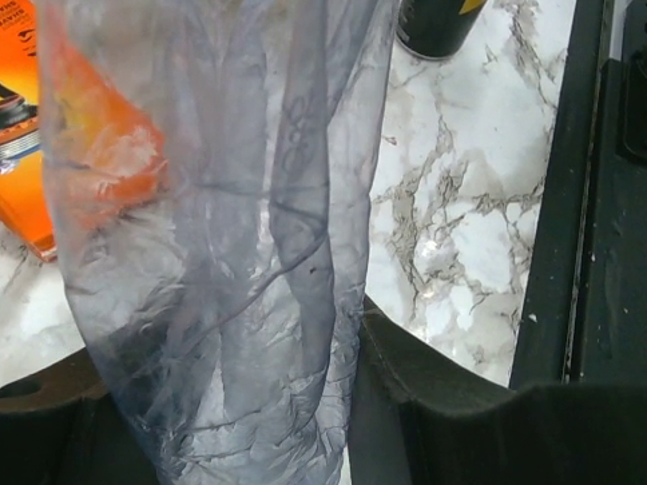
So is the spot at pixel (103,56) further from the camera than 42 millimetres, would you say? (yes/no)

Yes

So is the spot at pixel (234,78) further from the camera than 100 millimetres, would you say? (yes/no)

No

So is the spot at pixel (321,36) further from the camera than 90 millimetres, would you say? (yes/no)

No

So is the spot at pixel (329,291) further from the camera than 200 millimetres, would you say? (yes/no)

No

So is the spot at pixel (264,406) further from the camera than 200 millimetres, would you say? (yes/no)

No

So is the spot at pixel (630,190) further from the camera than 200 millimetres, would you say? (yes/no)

Yes

